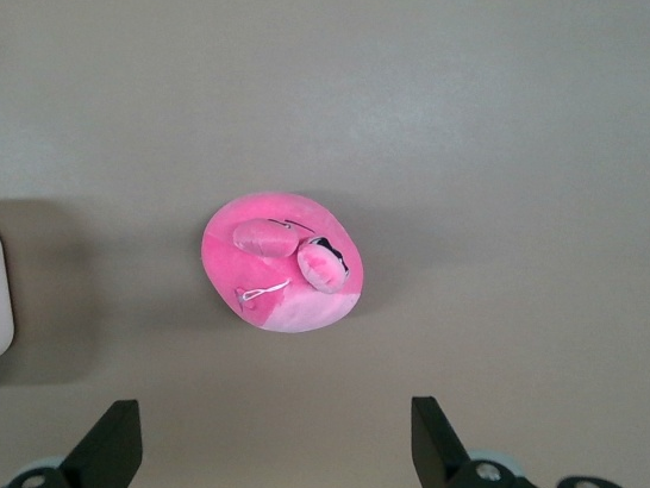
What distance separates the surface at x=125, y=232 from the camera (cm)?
~58.6 cm
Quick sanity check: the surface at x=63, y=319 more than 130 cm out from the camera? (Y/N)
N
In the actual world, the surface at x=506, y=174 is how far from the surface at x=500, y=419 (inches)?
~12.9 in
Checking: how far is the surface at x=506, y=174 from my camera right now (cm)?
~57.5 cm
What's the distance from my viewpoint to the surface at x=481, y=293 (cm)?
~60.1 cm
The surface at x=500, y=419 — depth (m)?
~0.631 m
